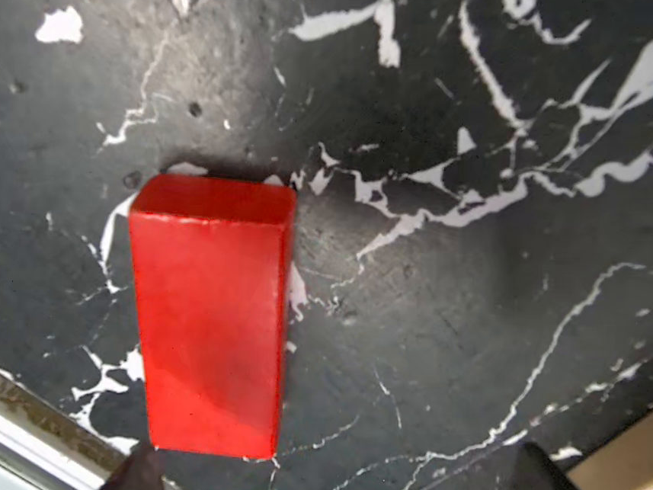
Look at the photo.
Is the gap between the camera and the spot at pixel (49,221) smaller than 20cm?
Yes.
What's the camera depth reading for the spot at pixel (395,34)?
Around 8.7cm.
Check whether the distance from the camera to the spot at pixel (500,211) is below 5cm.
No.
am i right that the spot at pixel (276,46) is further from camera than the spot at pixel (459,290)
No.
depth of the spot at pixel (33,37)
Around 9.4cm.
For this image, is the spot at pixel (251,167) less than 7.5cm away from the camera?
No.
